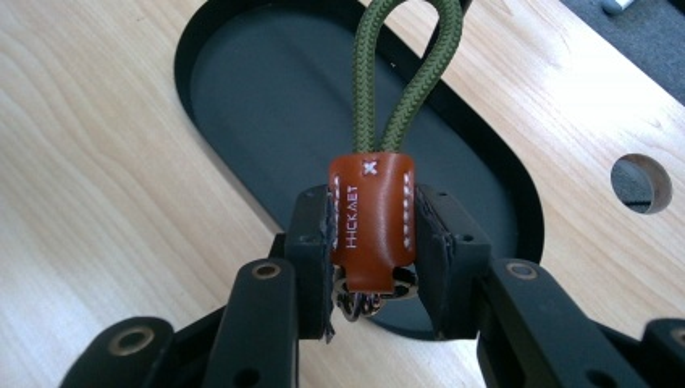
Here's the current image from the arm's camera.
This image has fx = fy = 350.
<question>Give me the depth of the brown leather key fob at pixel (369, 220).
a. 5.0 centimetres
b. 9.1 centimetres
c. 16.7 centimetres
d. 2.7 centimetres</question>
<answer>b</answer>
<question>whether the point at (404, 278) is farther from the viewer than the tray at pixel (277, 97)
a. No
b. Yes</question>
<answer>a</answer>
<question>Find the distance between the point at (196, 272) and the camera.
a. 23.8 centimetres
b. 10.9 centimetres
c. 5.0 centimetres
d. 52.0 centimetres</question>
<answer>a</answer>
